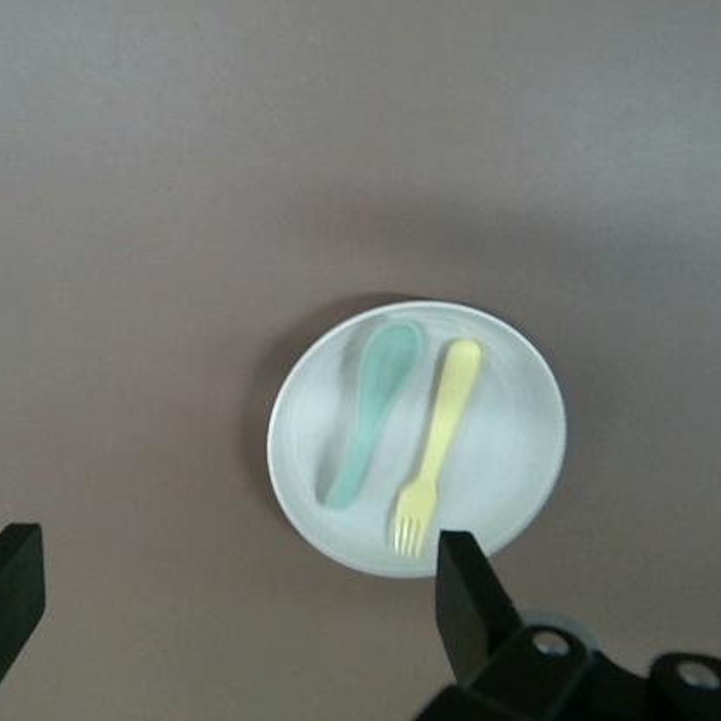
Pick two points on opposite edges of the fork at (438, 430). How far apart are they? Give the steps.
Actual span ≈ 16.4 cm
Edge pixels: (400, 552), (468, 339)
Span in pixels = √((468 - 400)² + (552 - 339)²) = 224 px
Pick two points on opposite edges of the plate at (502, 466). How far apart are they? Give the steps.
Actual span ≈ 20.3 cm
Edge pixels: (275, 487), (556, 386)
Span in pixels = √((556 - 275)² + (487 - 386)²) = 299 px
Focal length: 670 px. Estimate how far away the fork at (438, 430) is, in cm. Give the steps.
Depth = focal length × actual span / span in pixels = 670 × 16.4 / 224 = 49.1 cm
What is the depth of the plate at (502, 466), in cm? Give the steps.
Depth = focal length × actual span / span in pixels = 670 × 20.3 / 299 = 45.5 cm
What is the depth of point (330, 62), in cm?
40.7
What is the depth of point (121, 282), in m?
0.437
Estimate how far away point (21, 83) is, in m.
0.404
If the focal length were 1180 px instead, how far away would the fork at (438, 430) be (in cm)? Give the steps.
Depth = focal length × actual span / span in pixels = 1180 × 16.4 / 224 = 86.4 cm
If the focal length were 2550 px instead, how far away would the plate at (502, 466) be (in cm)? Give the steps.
Depth = focal length × actual span / span in pixels = 2550 × 20.3 / 299 = 173.1 cm
